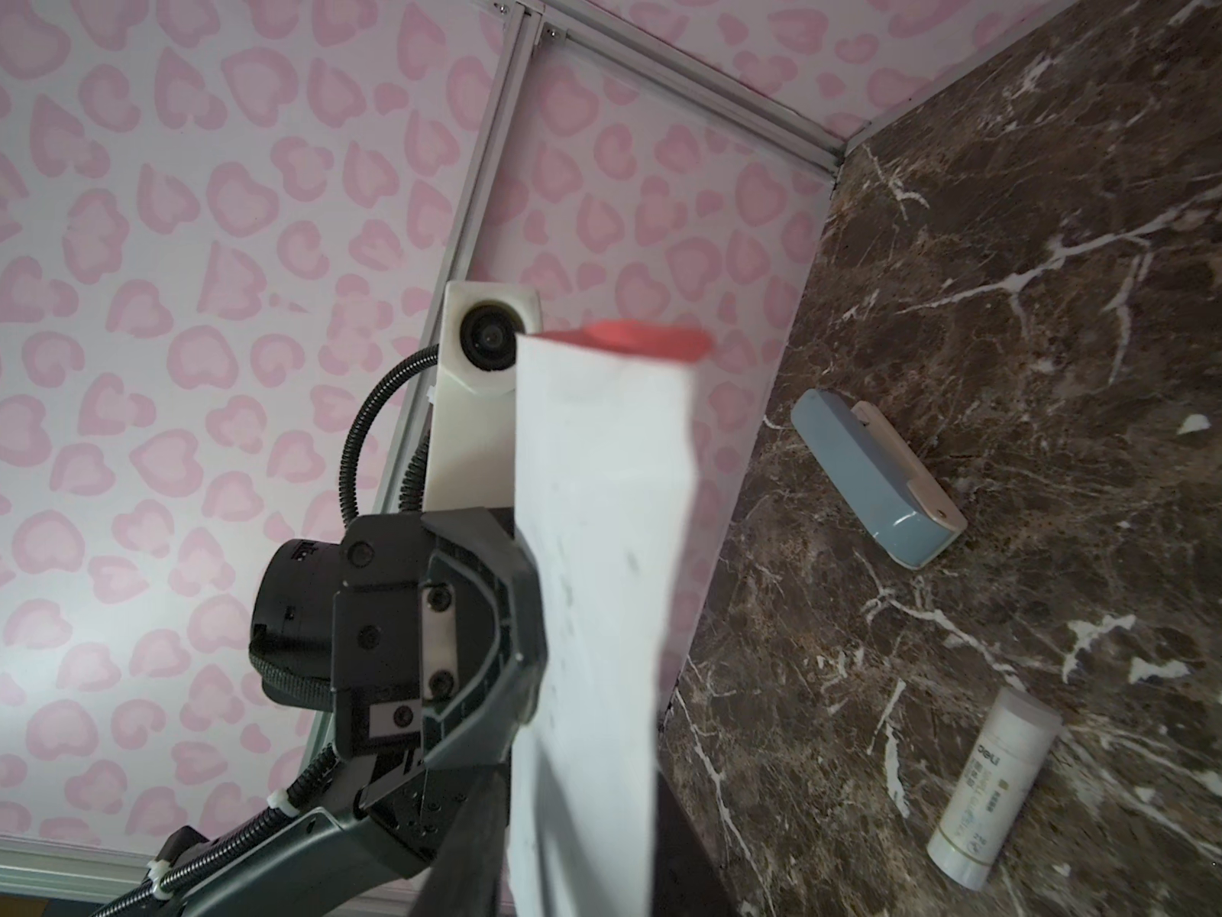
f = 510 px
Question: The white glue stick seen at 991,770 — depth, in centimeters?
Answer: 26.3 cm, roughly.

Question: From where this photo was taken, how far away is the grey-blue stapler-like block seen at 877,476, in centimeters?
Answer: That's 35.0 cm.

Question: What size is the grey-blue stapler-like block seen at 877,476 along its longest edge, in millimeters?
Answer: Looks like 148 mm.

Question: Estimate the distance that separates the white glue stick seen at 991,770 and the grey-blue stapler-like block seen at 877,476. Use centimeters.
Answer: Around 16.4 cm, point to point.

